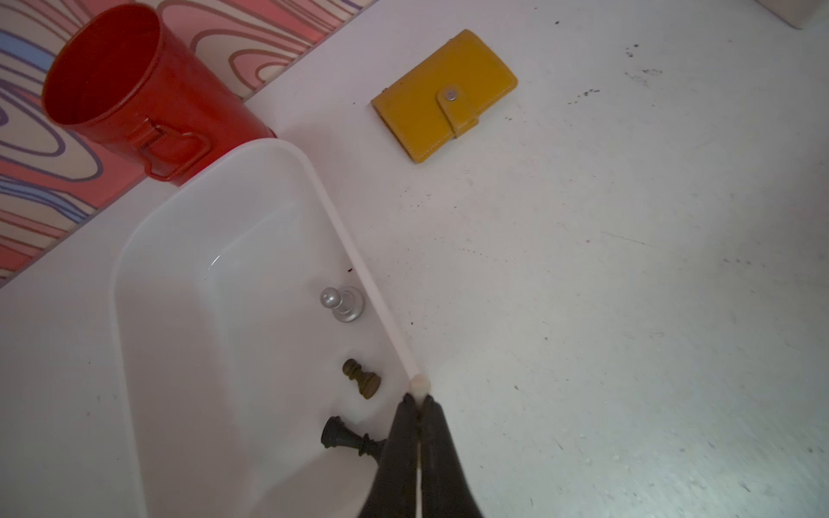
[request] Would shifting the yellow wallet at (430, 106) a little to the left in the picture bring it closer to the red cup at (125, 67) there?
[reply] yes
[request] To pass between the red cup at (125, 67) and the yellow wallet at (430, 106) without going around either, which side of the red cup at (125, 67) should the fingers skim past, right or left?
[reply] right
